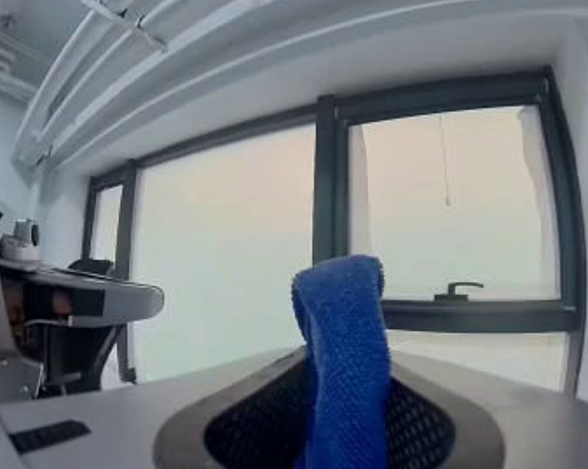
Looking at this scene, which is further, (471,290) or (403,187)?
(403,187)

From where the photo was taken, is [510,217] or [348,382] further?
[510,217]

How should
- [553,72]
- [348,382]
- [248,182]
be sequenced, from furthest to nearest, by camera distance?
[248,182] → [553,72] → [348,382]

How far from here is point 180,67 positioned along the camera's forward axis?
104.7cm

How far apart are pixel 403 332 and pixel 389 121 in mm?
841

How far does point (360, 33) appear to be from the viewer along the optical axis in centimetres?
69.2

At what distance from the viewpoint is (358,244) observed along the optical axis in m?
1.03

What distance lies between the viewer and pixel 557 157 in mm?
590

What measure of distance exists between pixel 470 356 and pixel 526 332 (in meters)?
0.21

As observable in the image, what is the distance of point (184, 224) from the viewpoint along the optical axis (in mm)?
1617

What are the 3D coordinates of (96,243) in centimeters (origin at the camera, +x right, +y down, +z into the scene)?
(-190.6, 9.5, 229.4)

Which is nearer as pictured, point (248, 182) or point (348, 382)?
point (348, 382)

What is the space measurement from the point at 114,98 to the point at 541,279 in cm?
216.8

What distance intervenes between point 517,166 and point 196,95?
134.7 centimetres

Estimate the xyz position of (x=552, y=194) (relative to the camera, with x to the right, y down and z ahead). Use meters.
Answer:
(0.874, -0.133, 0.637)

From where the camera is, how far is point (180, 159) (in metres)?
1.72

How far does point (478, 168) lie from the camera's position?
0.79m

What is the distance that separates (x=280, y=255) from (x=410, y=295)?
59.6cm

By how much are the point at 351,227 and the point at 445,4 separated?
33.48 inches

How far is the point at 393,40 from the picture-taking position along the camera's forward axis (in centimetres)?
68.2

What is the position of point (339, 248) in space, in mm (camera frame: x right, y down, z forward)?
(170, 53, 978)

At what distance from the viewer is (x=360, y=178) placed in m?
1.04

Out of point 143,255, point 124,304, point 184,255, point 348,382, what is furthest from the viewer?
point 143,255
